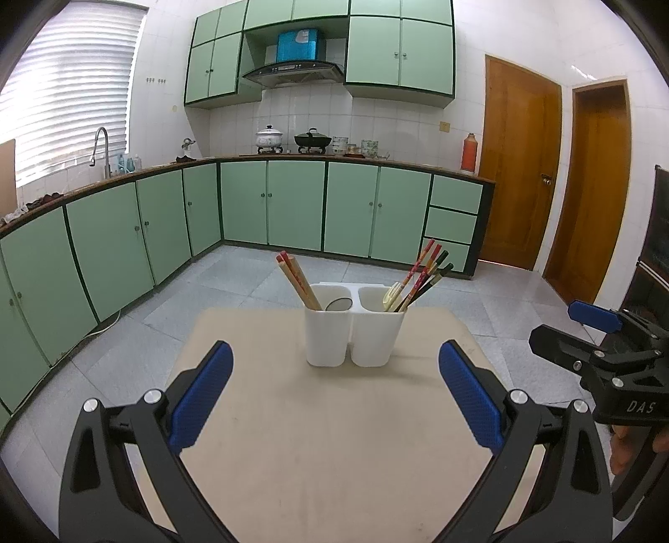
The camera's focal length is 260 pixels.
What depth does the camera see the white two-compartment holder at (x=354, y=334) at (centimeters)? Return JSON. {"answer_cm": 37}
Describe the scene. A kitchen with pale green cabinets, white tiled walls and grey floor tiles is seen past a beige tabletop. A white two-part holder with chopsticks and other utensils stands on the table, between black gripper fingers with blue pads. Two brown wooden doors are on the right, and a window with blinds is on the left.
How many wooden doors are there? There are two brown wooden doors.
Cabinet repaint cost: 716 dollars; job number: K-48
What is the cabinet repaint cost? 716 dollars
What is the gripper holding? Nothing, it's open.
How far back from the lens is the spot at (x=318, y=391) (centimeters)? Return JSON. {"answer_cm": 35}
